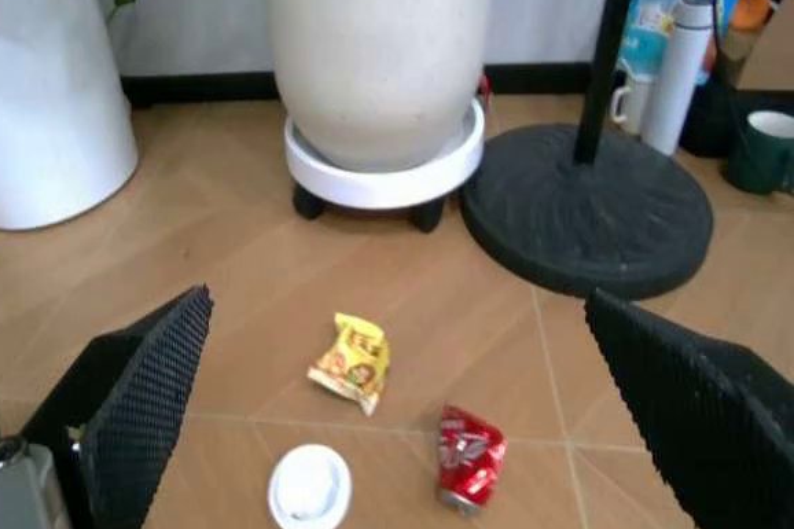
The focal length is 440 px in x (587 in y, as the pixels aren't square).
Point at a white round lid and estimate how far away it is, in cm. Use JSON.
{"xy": [311, 488], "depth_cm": 51.0}
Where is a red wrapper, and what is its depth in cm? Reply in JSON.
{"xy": [469, 456], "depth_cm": 47.4}
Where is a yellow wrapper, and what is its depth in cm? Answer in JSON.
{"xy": [352, 359], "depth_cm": 61.8}
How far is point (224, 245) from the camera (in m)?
0.84
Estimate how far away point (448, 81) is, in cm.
68.6
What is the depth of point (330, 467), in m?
0.52
